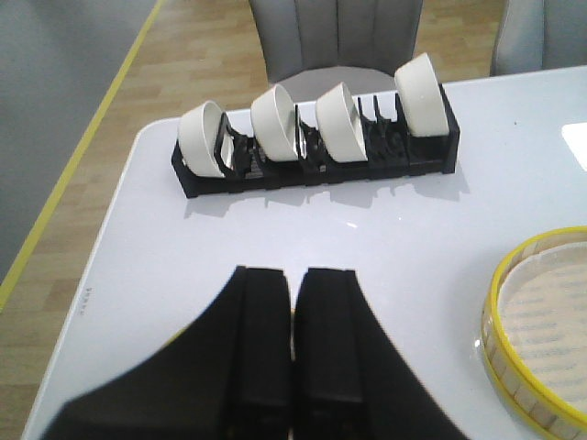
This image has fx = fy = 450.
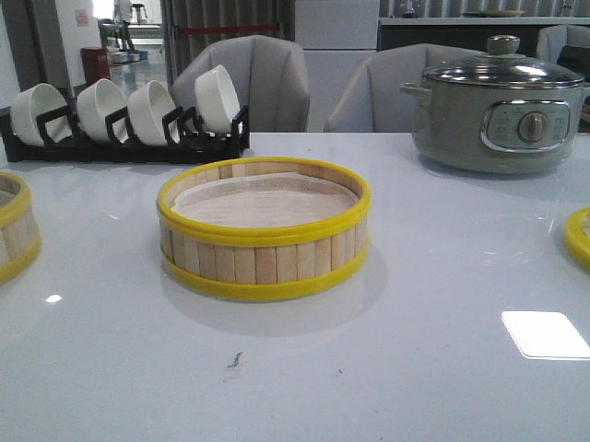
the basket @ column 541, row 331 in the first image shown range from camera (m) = 0.445
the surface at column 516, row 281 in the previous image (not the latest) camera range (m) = 0.479
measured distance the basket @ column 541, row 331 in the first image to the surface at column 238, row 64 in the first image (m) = 2.558
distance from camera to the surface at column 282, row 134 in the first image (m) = 0.626
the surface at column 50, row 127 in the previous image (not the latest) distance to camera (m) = 2.183
